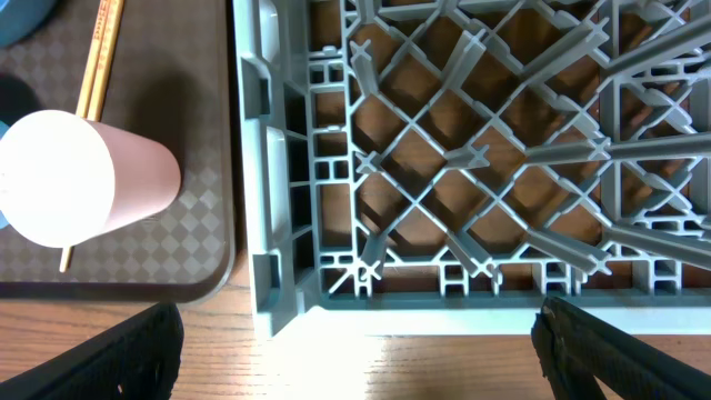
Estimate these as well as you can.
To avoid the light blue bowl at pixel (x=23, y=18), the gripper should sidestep right.
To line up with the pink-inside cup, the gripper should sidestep left.
